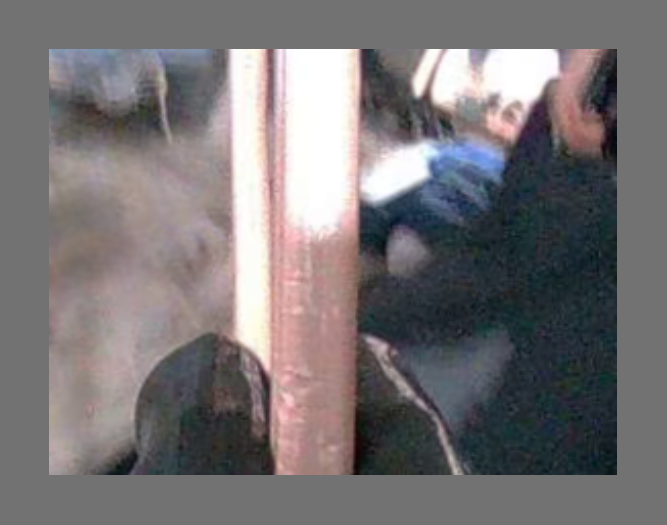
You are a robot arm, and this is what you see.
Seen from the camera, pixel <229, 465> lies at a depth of 0.066 m.
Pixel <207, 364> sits 0.078 m from the camera.
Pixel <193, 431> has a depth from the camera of 0.069 m.
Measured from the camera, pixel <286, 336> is 0.067 m away.
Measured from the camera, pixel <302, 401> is 0.066 m away.
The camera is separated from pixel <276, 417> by 0.068 m.
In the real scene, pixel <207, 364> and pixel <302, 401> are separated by 0.016 m, point to point.
